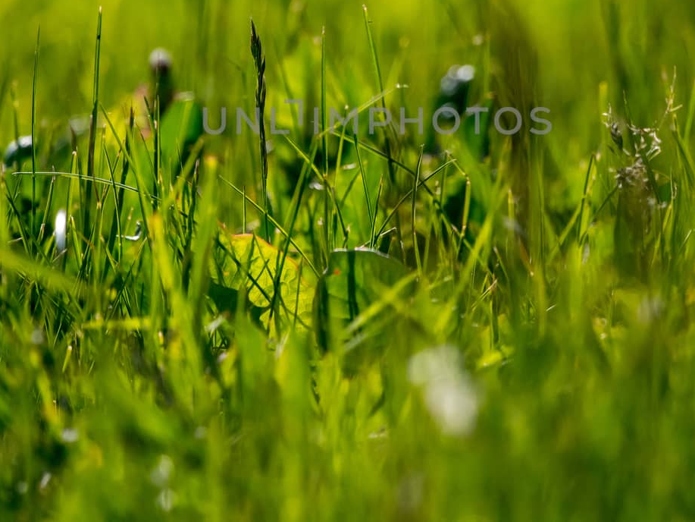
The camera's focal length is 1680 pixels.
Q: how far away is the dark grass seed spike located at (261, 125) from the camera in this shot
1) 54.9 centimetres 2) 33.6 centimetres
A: 1
